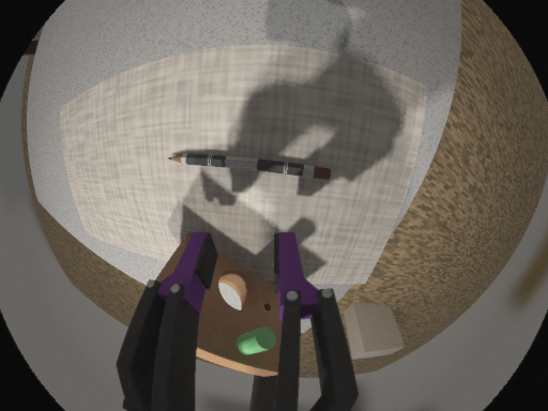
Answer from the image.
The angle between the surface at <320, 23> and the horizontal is 0°.
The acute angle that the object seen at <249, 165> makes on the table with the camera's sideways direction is 6°.
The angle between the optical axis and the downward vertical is 27°.
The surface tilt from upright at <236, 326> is 0°.
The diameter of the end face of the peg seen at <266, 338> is 2 centimeters.
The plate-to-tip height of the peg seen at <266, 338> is 3 centimeters.
